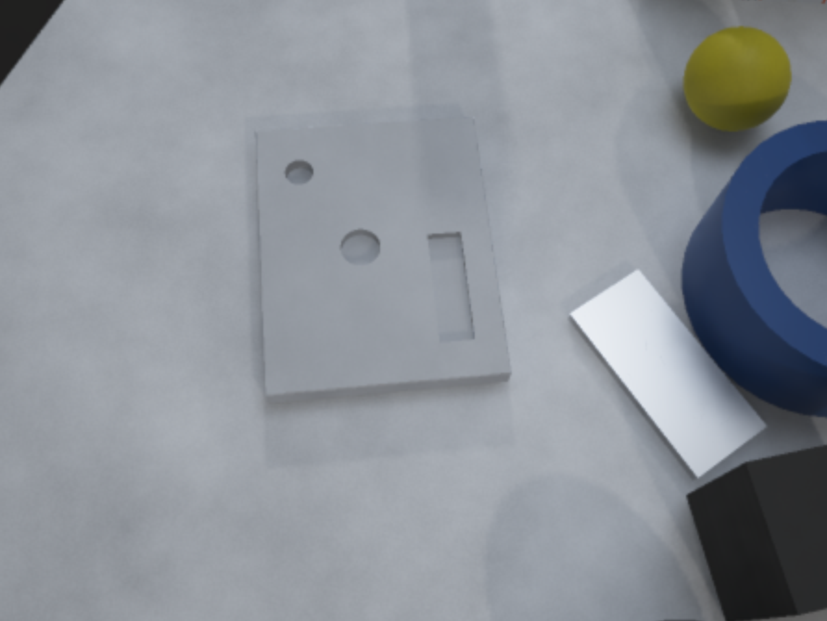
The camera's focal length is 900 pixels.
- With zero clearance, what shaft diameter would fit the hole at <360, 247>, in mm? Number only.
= 16
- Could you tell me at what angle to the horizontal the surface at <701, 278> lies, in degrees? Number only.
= 90
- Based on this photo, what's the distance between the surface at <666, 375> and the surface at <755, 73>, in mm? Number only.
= 125
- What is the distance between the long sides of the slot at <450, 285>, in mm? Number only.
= 13
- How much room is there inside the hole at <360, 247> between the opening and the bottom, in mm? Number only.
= 5
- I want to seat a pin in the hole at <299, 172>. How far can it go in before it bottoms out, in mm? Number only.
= 6
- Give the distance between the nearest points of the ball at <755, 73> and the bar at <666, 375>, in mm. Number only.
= 72
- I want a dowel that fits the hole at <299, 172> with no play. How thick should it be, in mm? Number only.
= 11
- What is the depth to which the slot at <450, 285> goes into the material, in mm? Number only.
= 4
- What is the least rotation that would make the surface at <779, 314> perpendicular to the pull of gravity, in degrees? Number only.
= 0
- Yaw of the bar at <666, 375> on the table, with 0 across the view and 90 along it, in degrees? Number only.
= 56
